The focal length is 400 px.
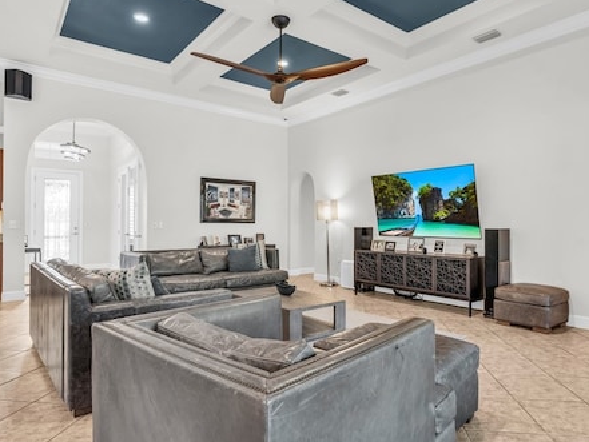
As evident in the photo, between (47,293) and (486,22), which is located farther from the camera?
(486,22)

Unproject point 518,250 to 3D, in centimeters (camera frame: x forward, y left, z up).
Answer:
(503, -284, -37)

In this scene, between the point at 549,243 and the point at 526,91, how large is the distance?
6.24 feet

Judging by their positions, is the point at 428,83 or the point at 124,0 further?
the point at 428,83

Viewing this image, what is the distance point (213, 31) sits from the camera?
202 inches

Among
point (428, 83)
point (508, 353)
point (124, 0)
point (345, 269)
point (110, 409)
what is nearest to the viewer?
point (110, 409)

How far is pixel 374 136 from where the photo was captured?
698 centimetres

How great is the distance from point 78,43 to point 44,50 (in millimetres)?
427

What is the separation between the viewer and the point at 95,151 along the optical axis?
33.4ft

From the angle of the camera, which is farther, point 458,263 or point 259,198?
point 259,198

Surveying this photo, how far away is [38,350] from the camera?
364 cm

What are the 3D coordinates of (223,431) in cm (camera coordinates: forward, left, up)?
(102, 18, -53)

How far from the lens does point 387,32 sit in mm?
5098

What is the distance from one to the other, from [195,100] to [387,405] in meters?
7.20

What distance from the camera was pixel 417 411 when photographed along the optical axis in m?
1.51

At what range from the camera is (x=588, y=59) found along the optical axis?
14.6 ft

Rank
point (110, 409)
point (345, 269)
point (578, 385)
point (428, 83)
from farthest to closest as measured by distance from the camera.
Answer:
point (345, 269)
point (428, 83)
point (578, 385)
point (110, 409)

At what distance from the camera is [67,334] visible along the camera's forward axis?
2551mm

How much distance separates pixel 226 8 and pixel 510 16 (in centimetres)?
311

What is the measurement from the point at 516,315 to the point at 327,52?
4156 millimetres

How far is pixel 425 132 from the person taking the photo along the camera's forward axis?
6133 mm

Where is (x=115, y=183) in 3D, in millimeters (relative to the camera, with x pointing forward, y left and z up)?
(10223, 4444, 928)

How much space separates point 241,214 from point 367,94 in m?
3.37
